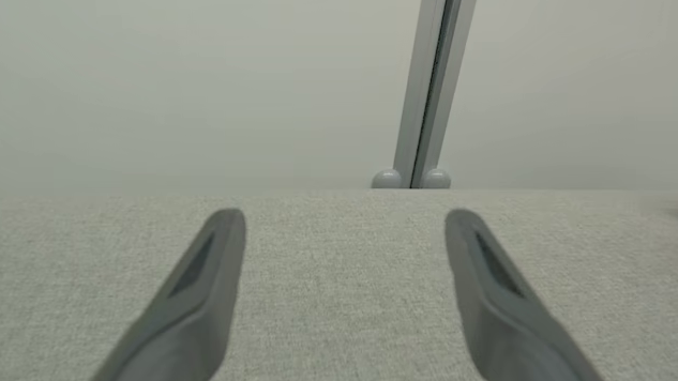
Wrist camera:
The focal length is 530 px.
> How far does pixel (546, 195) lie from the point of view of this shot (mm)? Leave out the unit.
397
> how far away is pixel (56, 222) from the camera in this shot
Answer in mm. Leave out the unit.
304
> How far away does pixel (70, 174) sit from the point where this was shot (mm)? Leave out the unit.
619
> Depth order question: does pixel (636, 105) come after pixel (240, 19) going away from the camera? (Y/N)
Y.
